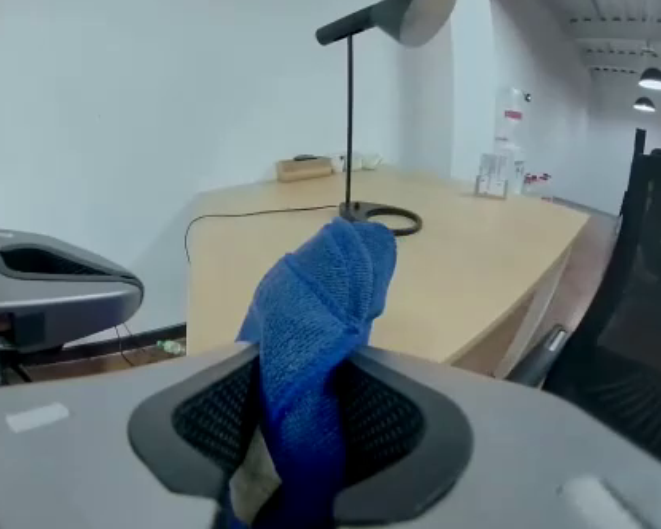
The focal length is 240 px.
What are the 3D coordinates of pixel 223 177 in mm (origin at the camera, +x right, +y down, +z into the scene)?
(-468, -374, 941)

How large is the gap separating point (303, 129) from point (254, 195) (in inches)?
17.89

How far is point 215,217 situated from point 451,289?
604 millimetres

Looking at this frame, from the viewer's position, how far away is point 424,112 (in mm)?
1190

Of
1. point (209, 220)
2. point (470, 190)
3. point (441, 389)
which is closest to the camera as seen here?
point (441, 389)

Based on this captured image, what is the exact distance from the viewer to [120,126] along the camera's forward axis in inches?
25.38

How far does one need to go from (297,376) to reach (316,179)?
38.75 inches

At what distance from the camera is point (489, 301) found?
0.30m

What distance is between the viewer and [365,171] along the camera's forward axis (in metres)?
1.10

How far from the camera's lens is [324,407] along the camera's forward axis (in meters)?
0.09

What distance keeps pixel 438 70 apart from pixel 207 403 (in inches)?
61.60

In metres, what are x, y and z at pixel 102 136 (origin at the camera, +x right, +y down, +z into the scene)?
(-0.910, -0.482, 0.625)

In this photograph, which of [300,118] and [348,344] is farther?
[300,118]

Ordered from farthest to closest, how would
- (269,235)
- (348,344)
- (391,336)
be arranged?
(269,235)
(391,336)
(348,344)

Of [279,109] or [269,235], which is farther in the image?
[279,109]

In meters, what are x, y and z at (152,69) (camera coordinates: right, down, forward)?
(-0.696, -0.747, 0.597)

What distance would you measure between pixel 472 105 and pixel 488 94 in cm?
20.7

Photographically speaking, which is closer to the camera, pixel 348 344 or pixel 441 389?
pixel 441 389

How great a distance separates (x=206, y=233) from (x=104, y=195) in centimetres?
70.8

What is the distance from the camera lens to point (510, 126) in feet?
4.83

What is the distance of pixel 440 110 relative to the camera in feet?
3.67

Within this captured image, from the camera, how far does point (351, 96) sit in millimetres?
449

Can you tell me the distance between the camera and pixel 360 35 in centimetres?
89.4
